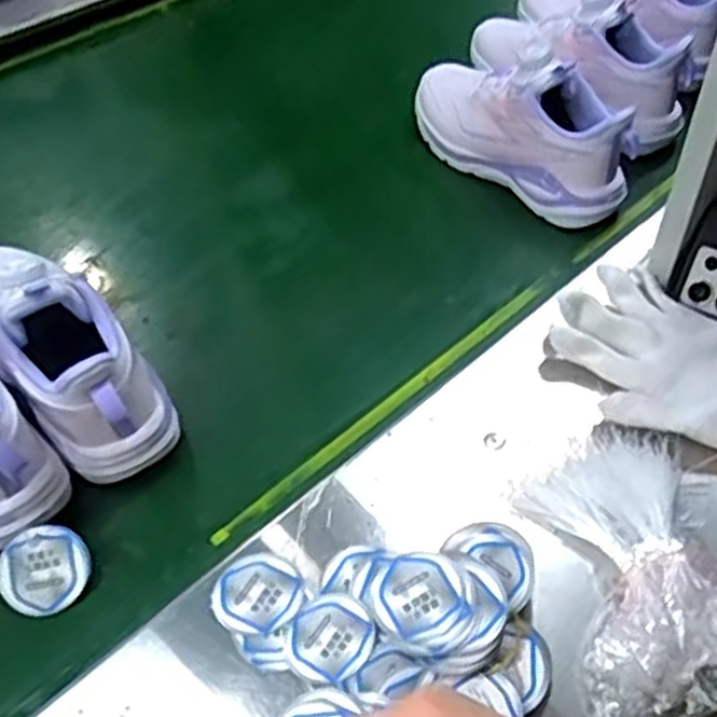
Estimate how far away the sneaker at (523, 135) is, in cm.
72.4
